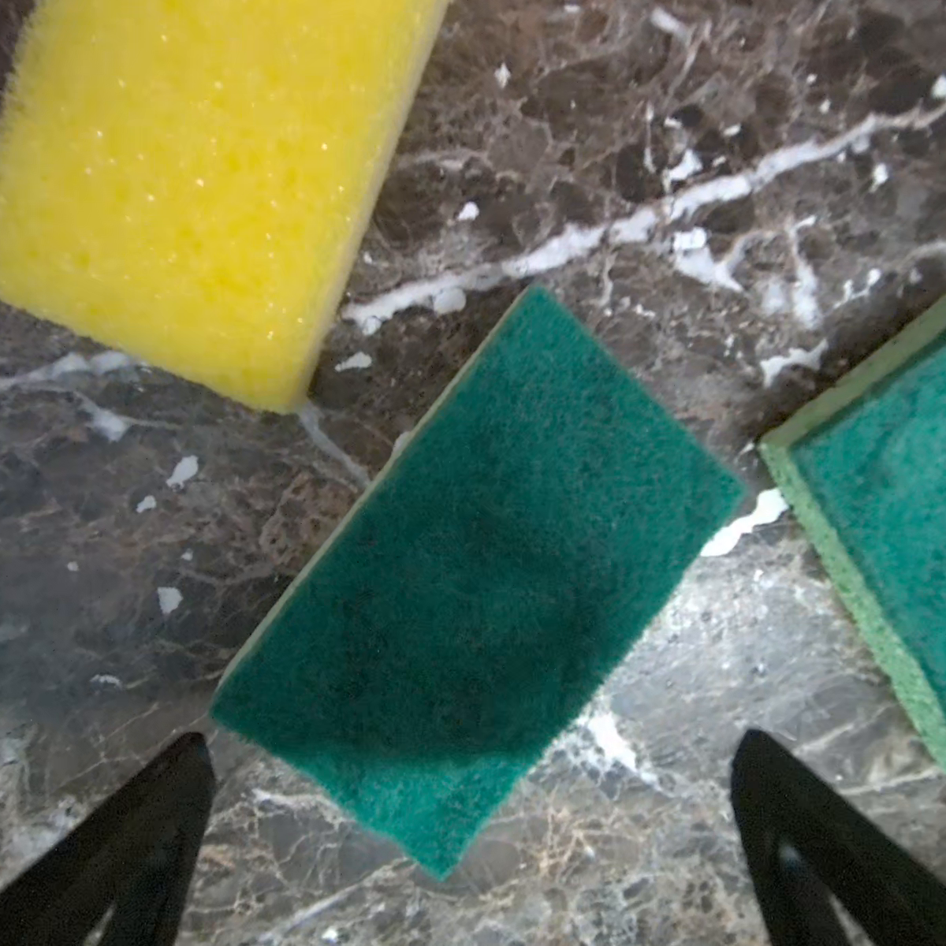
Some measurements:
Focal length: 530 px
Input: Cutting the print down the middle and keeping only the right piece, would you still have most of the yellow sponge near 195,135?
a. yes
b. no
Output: b. no
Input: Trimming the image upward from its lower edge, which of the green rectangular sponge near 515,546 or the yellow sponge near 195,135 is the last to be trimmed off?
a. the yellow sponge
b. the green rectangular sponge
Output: a. the yellow sponge
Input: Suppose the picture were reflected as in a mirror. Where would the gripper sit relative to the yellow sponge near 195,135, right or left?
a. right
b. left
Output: b. left
